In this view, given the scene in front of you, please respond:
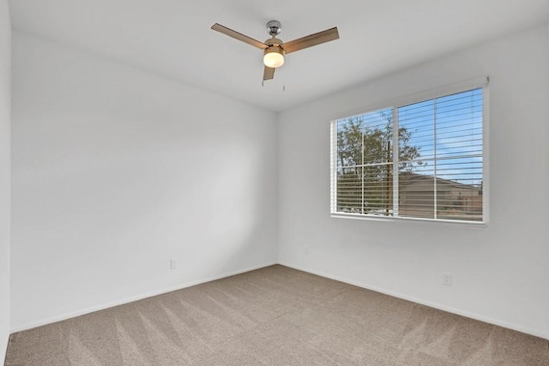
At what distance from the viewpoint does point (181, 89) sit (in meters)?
3.72

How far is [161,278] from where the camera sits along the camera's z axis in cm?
347

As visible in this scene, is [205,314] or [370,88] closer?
[205,314]

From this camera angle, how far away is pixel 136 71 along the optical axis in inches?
130

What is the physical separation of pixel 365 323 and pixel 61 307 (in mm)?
2952

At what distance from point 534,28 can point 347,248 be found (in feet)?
9.53

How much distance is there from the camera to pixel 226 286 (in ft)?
12.3

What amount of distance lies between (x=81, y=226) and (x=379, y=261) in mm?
3416

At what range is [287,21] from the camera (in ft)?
8.03

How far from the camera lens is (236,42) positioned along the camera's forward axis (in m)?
2.77

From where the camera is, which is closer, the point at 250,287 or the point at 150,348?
the point at 150,348

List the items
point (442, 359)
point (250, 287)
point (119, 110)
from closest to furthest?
point (442, 359), point (119, 110), point (250, 287)

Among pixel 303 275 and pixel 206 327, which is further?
pixel 303 275

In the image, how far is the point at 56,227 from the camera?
2.69m

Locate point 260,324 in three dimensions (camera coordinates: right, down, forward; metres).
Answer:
(-0.14, 1.36, 2.73)

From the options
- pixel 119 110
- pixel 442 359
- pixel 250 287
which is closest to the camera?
pixel 442 359

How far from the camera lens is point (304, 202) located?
4589mm

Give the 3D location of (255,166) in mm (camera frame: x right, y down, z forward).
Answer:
(-323, -274, 4689)

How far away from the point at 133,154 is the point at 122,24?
1344 mm

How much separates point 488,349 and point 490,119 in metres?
2.04

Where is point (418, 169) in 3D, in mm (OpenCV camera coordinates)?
(1643, -158, 3361)

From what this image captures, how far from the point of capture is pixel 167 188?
355cm

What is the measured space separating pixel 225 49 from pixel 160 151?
145 centimetres
